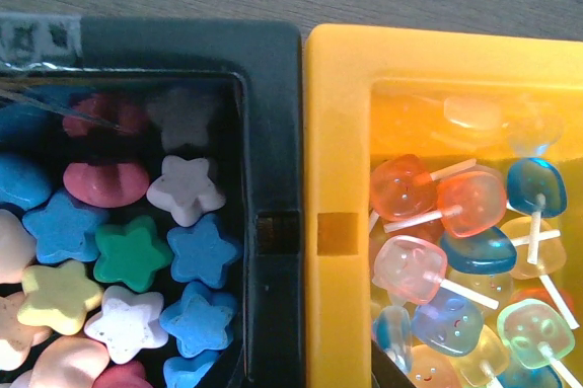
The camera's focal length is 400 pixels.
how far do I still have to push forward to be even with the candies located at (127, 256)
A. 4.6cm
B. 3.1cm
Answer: B
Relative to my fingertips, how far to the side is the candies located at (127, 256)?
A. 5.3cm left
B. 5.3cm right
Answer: A
